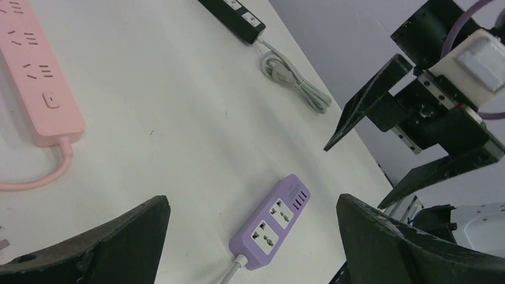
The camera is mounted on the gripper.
- Subtracting the camera distance of the pink plastic power strip at pixel (x=53, y=114) from that of the black power strip at pixel (x=234, y=16), is the result positive or negative?
- Positive.
- After swapping the pink plastic power strip at pixel (x=53, y=114) with the black power strip at pixel (x=234, y=16), is the black power strip at pixel (x=234, y=16) on the left or right side of the pink plastic power strip at pixel (x=53, y=114), as seen by the camera?
- Left.
- The pink plastic power strip at pixel (x=53, y=114) is not as close as the small purple power strip at pixel (x=256, y=241) to which side edge of the photo, right or left?
- Right.
- Which of the pink plastic power strip at pixel (x=53, y=114) or the black power strip at pixel (x=234, y=16) survives longer if the picture is cropped upward from its bottom?
- The black power strip.
- If the camera fired its flash, would the black power strip at pixel (x=234, y=16) catch more of that light than the small purple power strip at pixel (x=256, y=241)?
- No.
